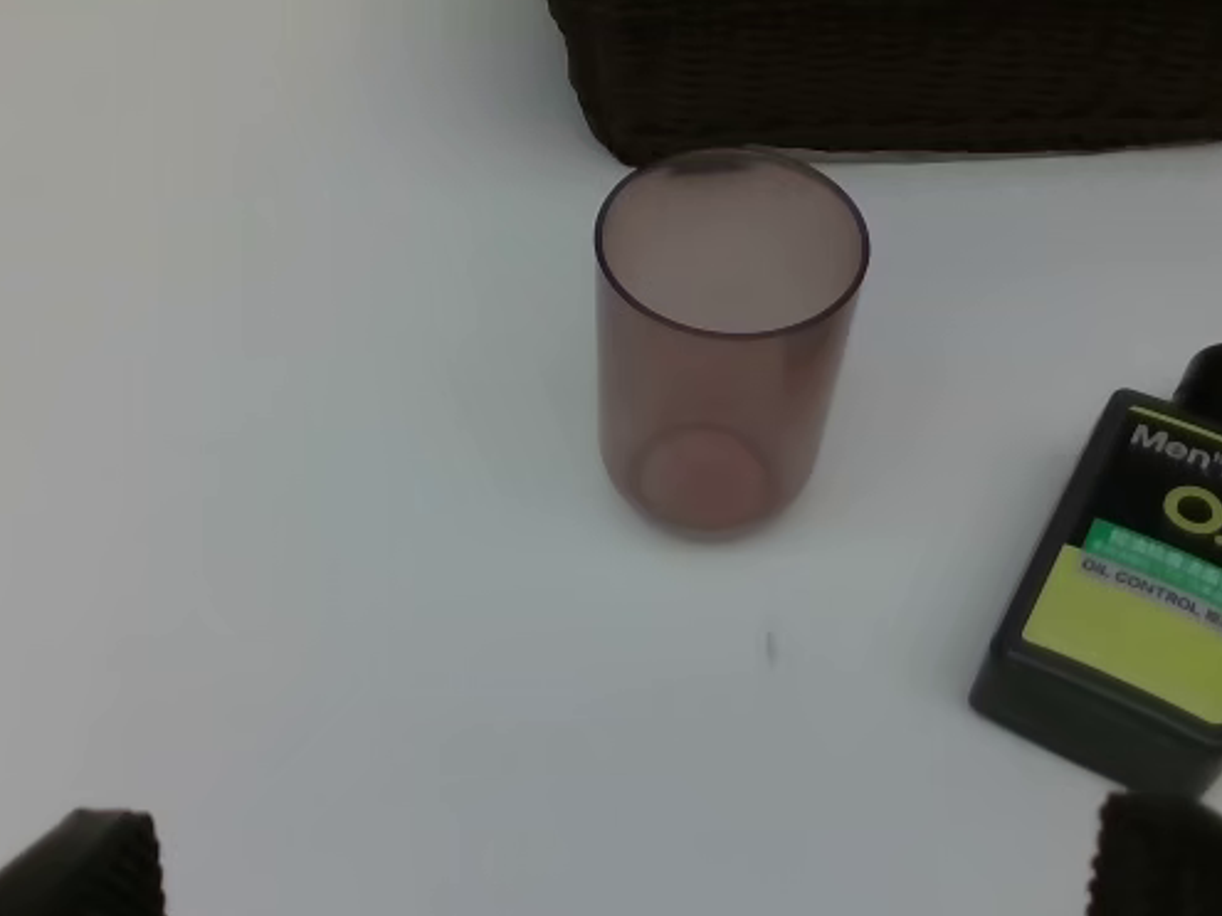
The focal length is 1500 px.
Estimate depth: the table @ (228, 497).
About 46.2 centimeters
how long is the cup @ (731, 339)
About 11.3 centimeters
Jaw opening for the cup @ (731, 339)?
About 6.4 centimeters
Give me the range from the camera to the cup @ (731, 339).
About 36.5 centimeters
